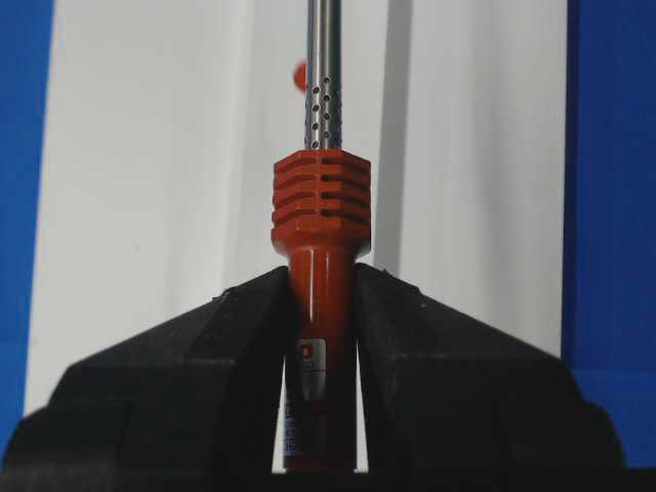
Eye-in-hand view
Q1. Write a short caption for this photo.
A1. A black gripper holds a red-handled tool with a perforated metal shaft over a white and blue background.

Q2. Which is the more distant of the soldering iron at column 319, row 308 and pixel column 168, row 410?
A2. the soldering iron at column 319, row 308

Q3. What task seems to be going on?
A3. Gripping a handheld tool

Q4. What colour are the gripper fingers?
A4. Black

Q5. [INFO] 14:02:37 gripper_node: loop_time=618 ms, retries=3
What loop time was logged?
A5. 618 ms

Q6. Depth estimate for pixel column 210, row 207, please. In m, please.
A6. roughly 0.293 m

